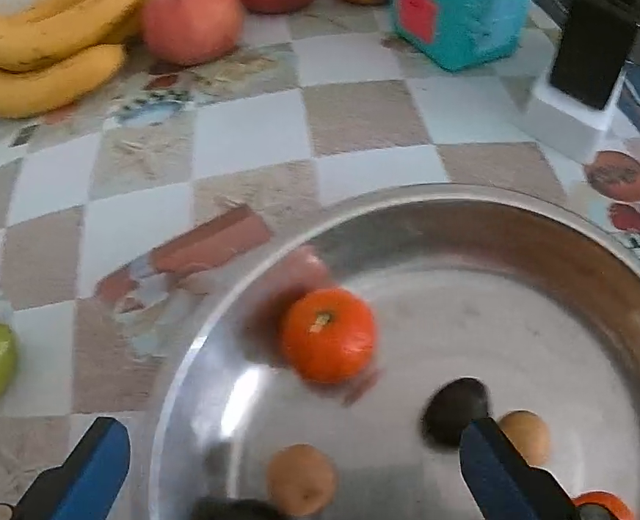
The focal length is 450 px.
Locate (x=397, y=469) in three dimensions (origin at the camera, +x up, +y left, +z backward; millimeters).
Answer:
(-82, -32, -162)

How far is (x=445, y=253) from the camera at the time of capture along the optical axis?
0.638 feet

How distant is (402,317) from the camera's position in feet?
0.628

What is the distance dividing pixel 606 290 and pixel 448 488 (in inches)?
4.24

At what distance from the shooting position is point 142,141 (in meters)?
0.261

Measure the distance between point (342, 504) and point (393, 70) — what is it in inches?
9.91

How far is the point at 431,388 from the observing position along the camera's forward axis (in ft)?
0.580

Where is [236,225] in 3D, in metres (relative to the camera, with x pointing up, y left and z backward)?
(0.018, 0.042, -0.223)

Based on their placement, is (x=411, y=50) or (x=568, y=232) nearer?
(x=568, y=232)

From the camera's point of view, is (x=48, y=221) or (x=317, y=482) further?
(x=48, y=221)

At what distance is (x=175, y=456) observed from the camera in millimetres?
148

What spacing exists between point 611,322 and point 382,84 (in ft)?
0.625

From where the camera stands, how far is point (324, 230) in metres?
0.181

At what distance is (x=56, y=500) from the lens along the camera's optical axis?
65 millimetres

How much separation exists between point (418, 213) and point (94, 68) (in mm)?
257

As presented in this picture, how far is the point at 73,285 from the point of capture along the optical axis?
0.707ft

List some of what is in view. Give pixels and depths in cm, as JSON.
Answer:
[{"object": "white block", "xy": [568, 124], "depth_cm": 21.8}]

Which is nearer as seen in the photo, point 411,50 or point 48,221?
point 48,221
